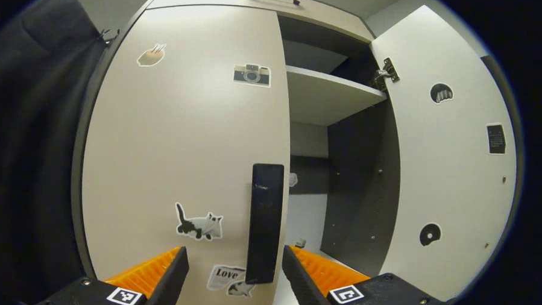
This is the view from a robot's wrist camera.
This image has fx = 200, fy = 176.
Q1. Does the gap between the lens and the shoe cabinet at 324,100 exceed 20 centimetres? (Y/N)
A1. Y.

Q2. How far from the camera would you say point 218,213 is? Measure in cm. No need to be exact. Use a full sentence.
A2. Seen from the camera, point 218,213 lies at a depth of 19 centimetres.

Q3. Point 249,43 and point 318,37: how much farther off is the second one? Measure in cm. No need to be exact. Use a full sentence.
A3. Compared with point 249,43, point 318,37 is farther from the lens by 12 centimetres.

Q4. Judging by depth only, is point 205,222 nearer to the viewer than point 358,260? (Y/N)
A4. Y.

Q5. i need the depth for point 137,92
Measure in cm. No need to be exact. Use a full sentence.
A5. The distance from the camera to point 137,92 comes out to 18 centimetres.

Q6. Are the camera and point 160,112 separated by more than 37 centimetres? (Y/N)
A6. N.

Q7. Estimate, in the real 3D scene, the distance from the shoe cabinet at 324,100 to point 318,37. Measure in cm. No need to be exact. Use a full sentence.
A7. The 3D distance between the shoe cabinet at 324,100 and point 318,37 comes to 17 centimetres.

Q8. Between point 249,43 and point 205,222, how far is it? Measure in cm. No need to be exact. Use a full sentence.
A8. The actual distance between point 205,222 and point 249,43 is close to 27 centimetres.

